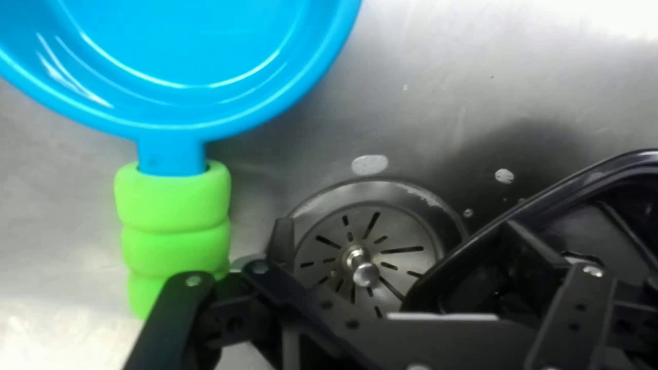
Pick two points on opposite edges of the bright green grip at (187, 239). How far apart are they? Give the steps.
True span ~ 3.6 cm
Edges: (122, 240), (229, 239)
Span in the image = sqrt((229 - 122)**2 + (240 - 239)**2) = 107 px
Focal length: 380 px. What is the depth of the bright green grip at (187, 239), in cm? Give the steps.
Distance from the camera = focal length * true span / span in the image = 380 * 3.6 / 107 = 12.8 cm
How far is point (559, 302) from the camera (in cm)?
9.3
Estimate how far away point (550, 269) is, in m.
0.13
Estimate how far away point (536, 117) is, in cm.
17.2
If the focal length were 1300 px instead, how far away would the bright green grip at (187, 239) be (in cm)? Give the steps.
Distance from the camera = focal length * true span / span in the image = 1300 * 3.6 / 107 = 43.7 cm
